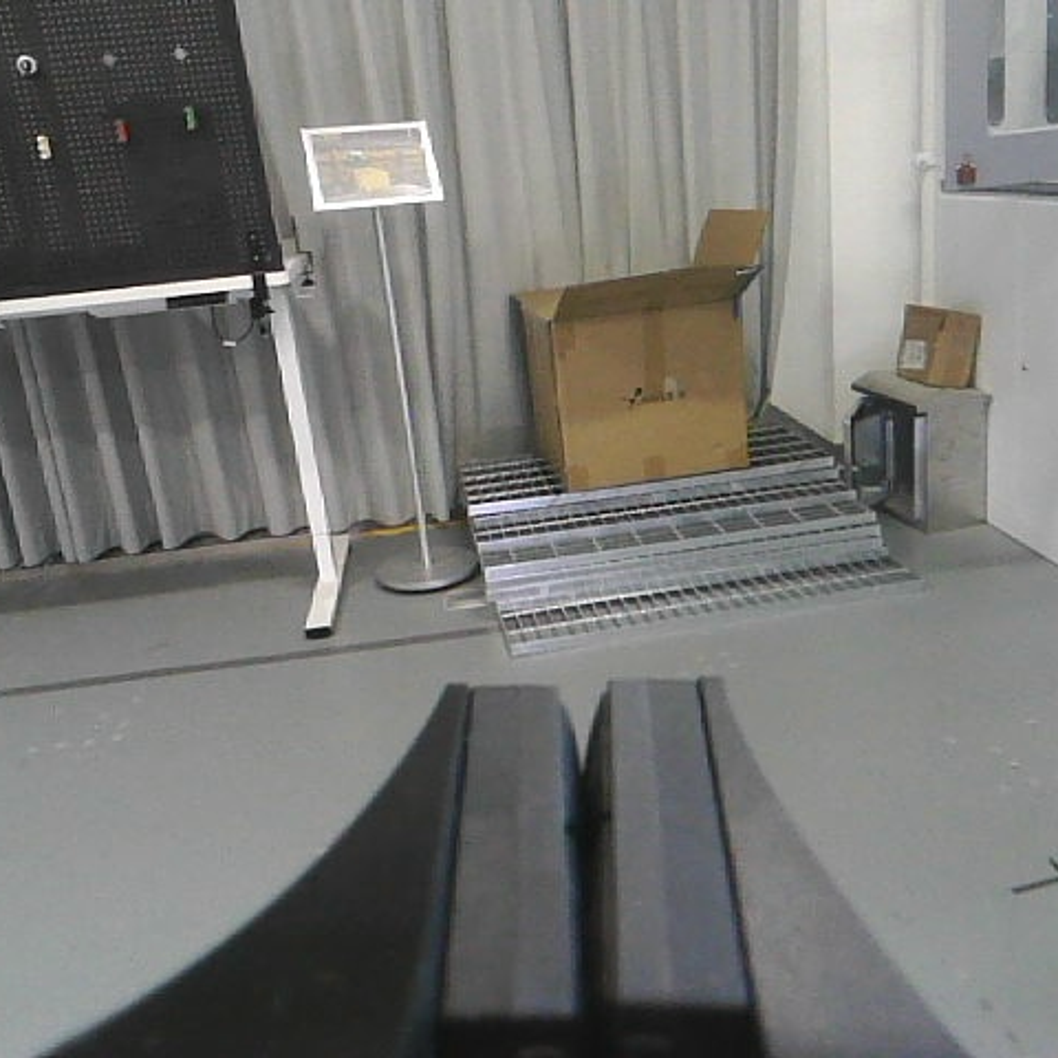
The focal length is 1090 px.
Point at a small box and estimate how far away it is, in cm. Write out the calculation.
Position in the image: (942, 336)
Endpoints: (933, 383), (944, 309)
Apparent size = sqrt((944 - 933)^2 + (383 - 309)^2) = 75 px
Real size ≈ 18.9 cm
Distance from the camera = focal length * real size / apparent size = 1090 * 18.9 / 75 = 274.7 cm
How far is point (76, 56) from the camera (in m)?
2.210
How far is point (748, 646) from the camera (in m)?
2.308
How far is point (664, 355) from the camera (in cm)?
267.9
